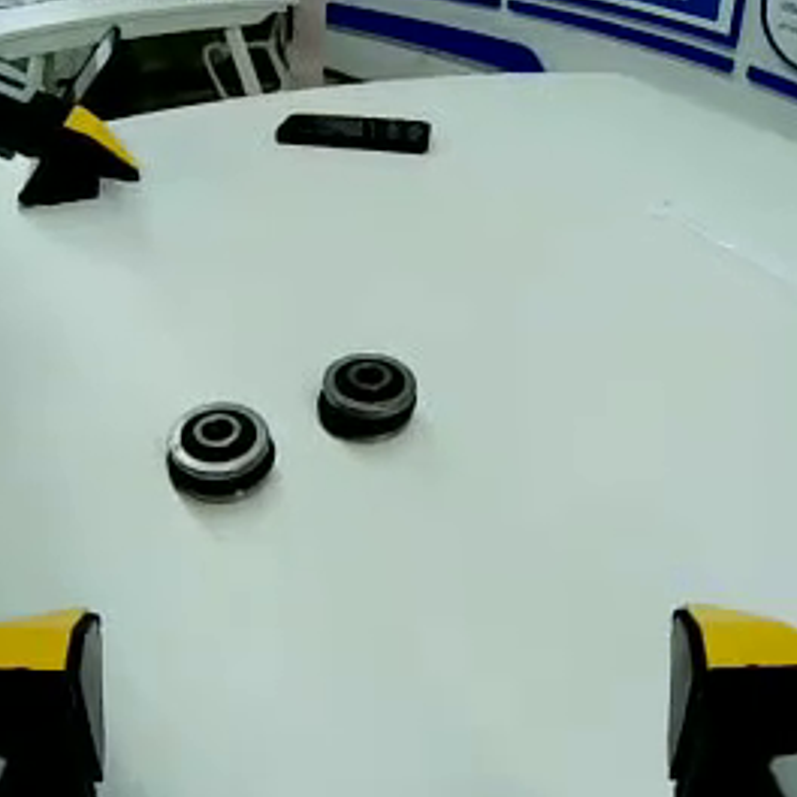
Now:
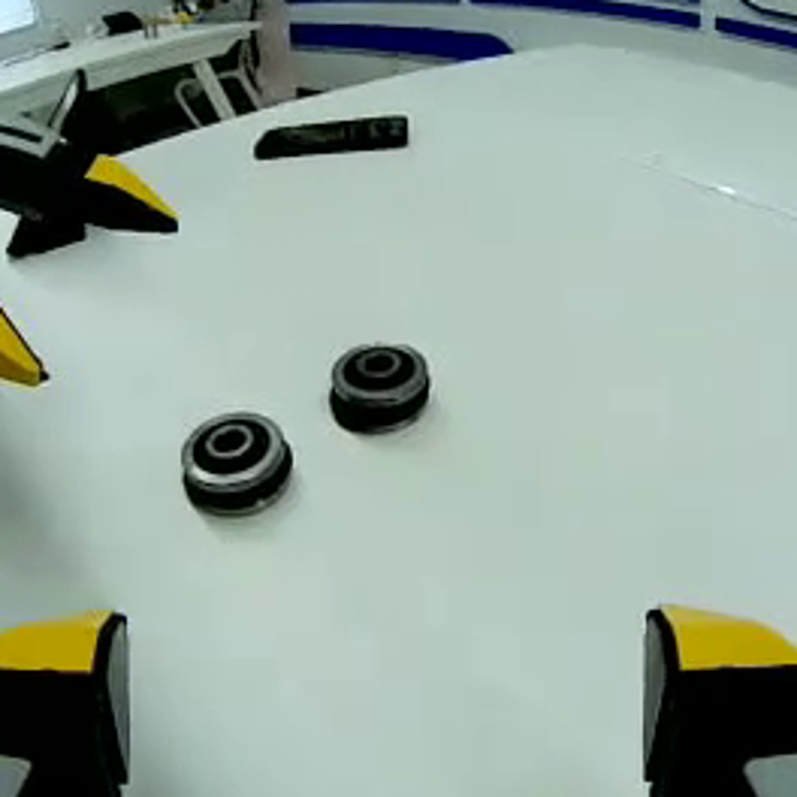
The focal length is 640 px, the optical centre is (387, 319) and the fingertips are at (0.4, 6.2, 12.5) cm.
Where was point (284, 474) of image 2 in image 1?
[266, 469]
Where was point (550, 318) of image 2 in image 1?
[543, 352]
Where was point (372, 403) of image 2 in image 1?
[360, 413]
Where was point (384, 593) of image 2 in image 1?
[352, 601]
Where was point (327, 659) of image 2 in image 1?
[291, 658]
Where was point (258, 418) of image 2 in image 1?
[246, 410]
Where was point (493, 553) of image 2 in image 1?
[459, 577]
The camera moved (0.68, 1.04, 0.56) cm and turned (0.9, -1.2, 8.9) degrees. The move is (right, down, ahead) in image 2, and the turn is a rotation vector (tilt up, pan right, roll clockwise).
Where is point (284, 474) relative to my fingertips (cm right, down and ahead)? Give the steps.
In image 1: (266, 469)
Lens distortion: too large to triangulate
Depth by eye ≈ 23.7 cm
Right of the camera ≈ -3.9 cm
Down from the camera ≈ 5.9 cm
Offset = (right, down, depth) - fingertips = (-3.9, 5.9, 23.7) - (0.4, 6.2, 12.5) = (-4.3, -0.3, 11.2) cm
Is that point where the fingertips would close? no
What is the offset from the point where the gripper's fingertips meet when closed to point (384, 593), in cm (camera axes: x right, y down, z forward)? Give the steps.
In image 1: (352, 601)
Lens distortion: too large to triangulate
Depth by eye ≈ 19.9 cm
Right of the camera ≈ -0.1 cm
Down from the camera ≈ 9.1 cm
Offset = (right, down, depth) - fingertips = (-0.1, 9.1, 19.9) - (0.4, 6.2, 12.5) = (-0.5, 2.9, 7.4) cm
Is that point where the fingertips would close? no
